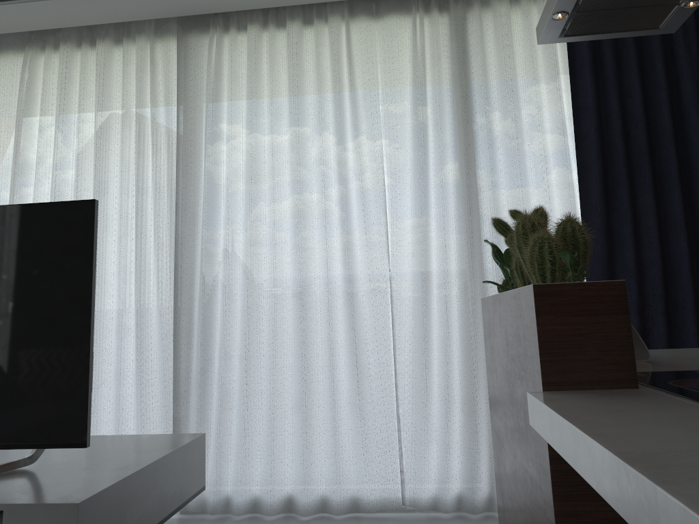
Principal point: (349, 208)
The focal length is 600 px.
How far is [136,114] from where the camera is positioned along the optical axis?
3.27 metres

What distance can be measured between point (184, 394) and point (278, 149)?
52.2 inches

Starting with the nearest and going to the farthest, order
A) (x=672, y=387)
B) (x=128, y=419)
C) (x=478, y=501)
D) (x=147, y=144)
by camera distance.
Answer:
(x=672, y=387)
(x=478, y=501)
(x=128, y=419)
(x=147, y=144)

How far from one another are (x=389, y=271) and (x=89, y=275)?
5.09 ft

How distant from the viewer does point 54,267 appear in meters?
1.77

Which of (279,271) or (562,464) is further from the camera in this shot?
(279,271)

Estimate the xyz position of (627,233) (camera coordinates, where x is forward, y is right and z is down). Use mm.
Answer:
(2806, 1294, 119)

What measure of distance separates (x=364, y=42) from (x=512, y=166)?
3.31ft

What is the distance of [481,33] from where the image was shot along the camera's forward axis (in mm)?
3129

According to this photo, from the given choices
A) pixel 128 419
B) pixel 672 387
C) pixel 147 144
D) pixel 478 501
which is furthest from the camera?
pixel 147 144

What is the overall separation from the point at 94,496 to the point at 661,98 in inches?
112

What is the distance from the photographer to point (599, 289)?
1.17 m

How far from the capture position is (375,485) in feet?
9.21

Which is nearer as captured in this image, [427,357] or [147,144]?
[427,357]

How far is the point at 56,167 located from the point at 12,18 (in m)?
0.82

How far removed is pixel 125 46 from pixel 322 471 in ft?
8.16

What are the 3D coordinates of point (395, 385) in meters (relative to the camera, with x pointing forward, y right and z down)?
(2.88, 0.22, 0.85)

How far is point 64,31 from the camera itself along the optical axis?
3.44 m

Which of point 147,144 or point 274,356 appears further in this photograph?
point 147,144

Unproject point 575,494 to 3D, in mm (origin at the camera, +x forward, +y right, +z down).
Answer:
(1115, 418, 529)

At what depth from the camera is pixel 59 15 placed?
3.20 meters

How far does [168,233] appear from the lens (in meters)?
3.18

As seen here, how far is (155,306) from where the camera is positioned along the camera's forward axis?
3141 millimetres
